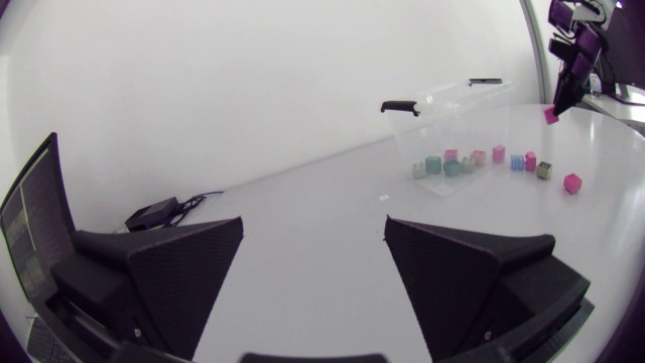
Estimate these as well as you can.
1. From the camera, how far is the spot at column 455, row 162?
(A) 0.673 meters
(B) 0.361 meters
(B) 0.361 meters
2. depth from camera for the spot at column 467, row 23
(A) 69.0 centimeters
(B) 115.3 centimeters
(A) 69.0 centimeters
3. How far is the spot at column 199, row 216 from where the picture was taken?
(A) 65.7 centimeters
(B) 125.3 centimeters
(A) 65.7 centimeters
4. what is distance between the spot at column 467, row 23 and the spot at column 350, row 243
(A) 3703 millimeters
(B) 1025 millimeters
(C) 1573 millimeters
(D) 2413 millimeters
(B) 1025 millimeters
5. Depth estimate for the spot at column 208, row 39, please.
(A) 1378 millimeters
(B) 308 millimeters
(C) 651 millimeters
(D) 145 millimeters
(C) 651 millimeters
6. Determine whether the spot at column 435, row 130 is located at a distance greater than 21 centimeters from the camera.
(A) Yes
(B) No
(A) Yes
